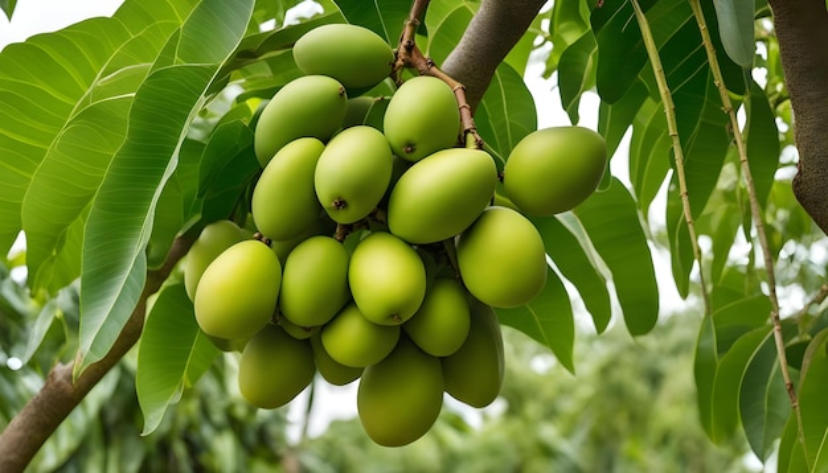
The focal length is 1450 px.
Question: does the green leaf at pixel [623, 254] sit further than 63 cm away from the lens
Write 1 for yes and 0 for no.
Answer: 1

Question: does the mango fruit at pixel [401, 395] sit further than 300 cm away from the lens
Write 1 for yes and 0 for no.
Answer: 0

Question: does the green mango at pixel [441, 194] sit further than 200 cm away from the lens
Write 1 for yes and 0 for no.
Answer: 0

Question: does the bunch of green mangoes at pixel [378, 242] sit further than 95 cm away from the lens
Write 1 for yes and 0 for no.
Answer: 1

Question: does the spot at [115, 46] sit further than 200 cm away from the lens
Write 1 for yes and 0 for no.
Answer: 0

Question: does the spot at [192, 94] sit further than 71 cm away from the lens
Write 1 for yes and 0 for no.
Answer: 1

